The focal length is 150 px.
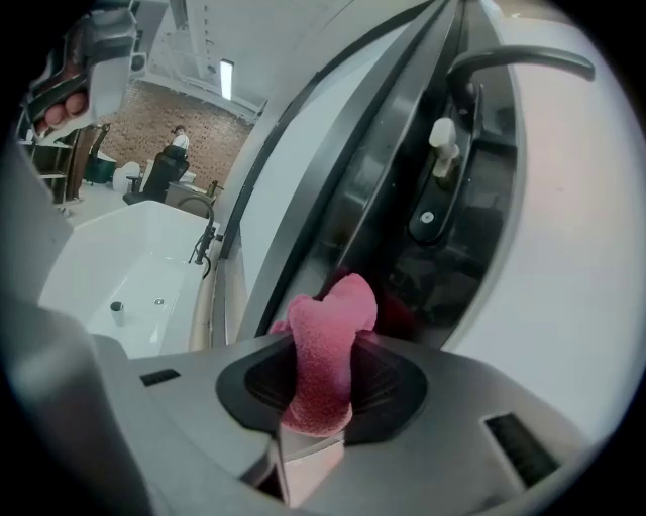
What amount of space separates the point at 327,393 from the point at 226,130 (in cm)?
446.9

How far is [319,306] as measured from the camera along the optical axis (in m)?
0.095

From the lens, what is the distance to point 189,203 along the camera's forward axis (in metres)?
1.214

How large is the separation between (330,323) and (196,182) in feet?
14.439

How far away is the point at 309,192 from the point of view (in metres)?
0.158

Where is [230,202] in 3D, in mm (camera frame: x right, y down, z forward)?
(-1522, -831, 2232)

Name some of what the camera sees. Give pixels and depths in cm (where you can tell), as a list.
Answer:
- handle (519, 59)
- pink cloth (329, 353): 7.8 cm
- glass door (348, 202)

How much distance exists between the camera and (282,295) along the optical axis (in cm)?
16.6

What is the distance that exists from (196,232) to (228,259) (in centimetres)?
46.3

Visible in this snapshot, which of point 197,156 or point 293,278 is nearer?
point 293,278

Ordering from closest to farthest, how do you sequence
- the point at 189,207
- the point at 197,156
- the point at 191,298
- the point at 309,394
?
1. the point at 309,394
2. the point at 191,298
3. the point at 189,207
4. the point at 197,156

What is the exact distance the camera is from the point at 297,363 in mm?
81

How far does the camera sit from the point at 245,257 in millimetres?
787

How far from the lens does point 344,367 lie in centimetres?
7.8

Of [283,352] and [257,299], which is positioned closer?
[283,352]

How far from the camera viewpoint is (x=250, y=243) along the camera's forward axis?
784mm

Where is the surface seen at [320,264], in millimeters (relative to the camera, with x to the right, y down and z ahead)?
(-3, 10, 134)

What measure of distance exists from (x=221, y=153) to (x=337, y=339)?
4324 mm
